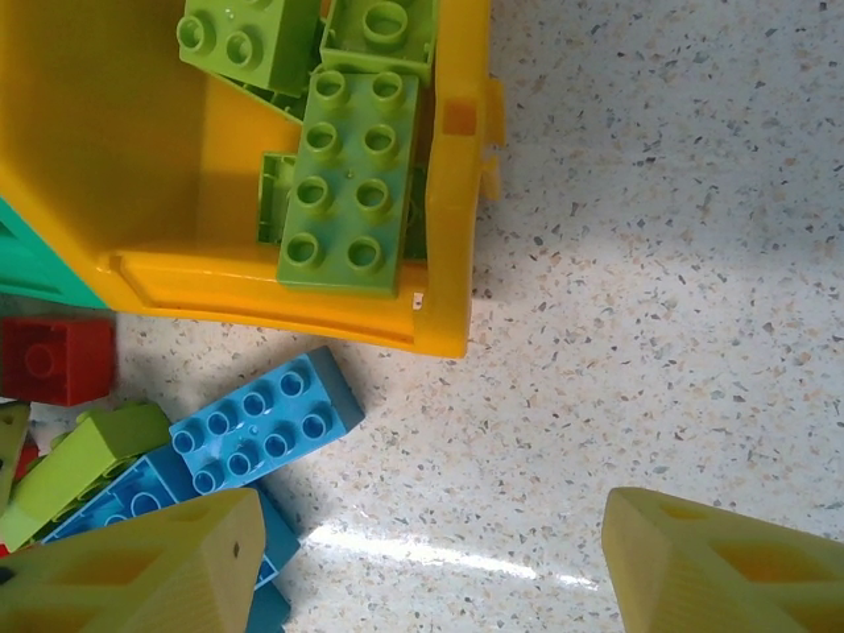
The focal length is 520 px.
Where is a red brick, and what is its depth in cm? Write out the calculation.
Pixel: (53, 360)
Edge pixels: (58, 318), (58, 404)
Apparent size = 404 - 318 = 86 px
Physical size ≈ 3.4 cm
Distance = focal length * physical size / apparent size = 520 * 3.4 / 86 = 20.6 cm
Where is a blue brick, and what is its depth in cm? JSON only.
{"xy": [265, 420], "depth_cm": 18.1}
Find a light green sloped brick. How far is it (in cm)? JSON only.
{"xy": [79, 462], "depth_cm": 18.2}
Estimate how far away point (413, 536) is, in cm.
19.4
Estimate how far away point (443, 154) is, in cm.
10.3
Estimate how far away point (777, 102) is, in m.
0.157
